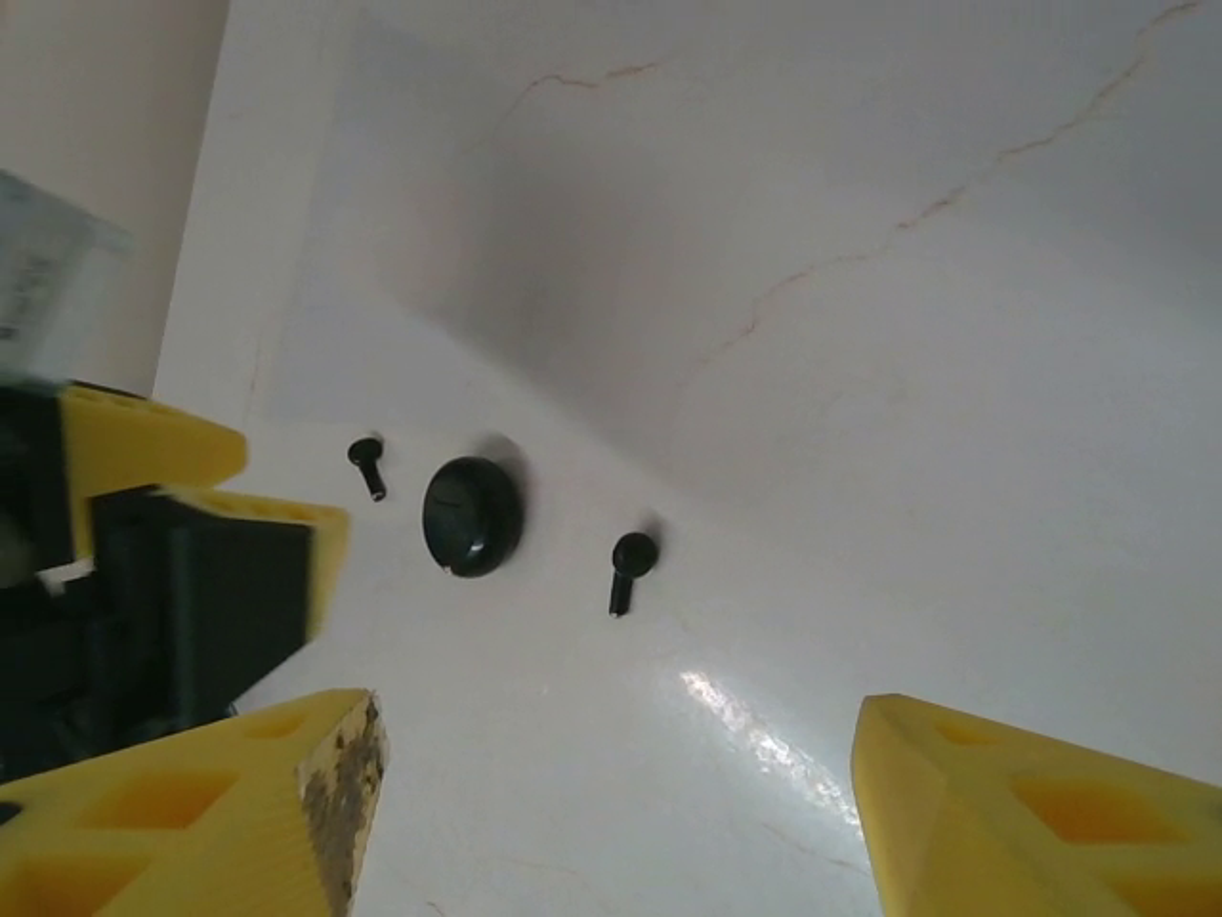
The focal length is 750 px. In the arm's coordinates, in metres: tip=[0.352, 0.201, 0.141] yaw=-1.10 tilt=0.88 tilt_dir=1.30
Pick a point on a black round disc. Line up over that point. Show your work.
Black round disc: pixel (472, 505)
Spot straight below the gripper: (950, 625)
Offset right in the image ≈ -0.172 m
Offset up in the image ≈ 0.031 m
Image right, in the arm's axes = (cos(yaw), sin(yaw)) = (cos(-1.10), sin(-1.10)) = (0.454, -0.891)
Image up, in the arm's axes = (-sin(yaw), cos(yaw)) = (0.891, 0.454)
Move = offset right × image right + offset up × image up = -0.172 × (0.454, -0.891) + 0.031 × (0.891, 0.454) = (-0.050, 0.167) m
Target = tip + move = (0.352, 0.201) + (-0.050, 0.167) = (0.302, 0.368) m
Length of the move = √((-0.050)² + 0.167²) = 0.174 m
Lined up before the move (within 0.02 m)? 0.174 ≥ 0.02, so no
